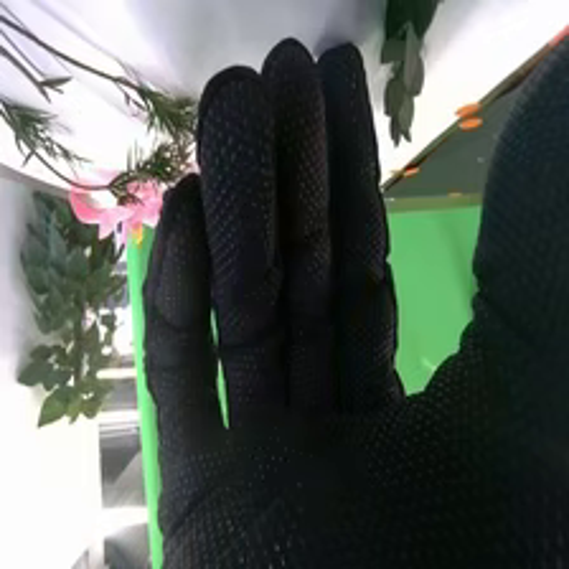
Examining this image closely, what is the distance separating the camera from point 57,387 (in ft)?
6.570

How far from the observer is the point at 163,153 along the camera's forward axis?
154mm

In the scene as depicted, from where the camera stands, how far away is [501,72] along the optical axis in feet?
0.459

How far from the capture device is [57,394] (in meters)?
1.995

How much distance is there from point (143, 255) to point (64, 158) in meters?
1.162

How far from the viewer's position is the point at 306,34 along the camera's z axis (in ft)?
0.349

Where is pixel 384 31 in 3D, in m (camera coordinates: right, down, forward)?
(0.037, -0.054, 0.108)

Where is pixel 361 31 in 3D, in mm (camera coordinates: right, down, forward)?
(28, -53, 108)

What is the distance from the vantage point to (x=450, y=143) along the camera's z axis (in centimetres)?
20.8

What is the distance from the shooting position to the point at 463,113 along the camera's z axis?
0.171 metres

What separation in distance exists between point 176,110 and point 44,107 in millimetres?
59

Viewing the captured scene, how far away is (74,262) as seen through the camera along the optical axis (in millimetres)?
2065

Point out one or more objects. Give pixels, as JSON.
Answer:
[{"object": "pink flower", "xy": [133, 207]}]
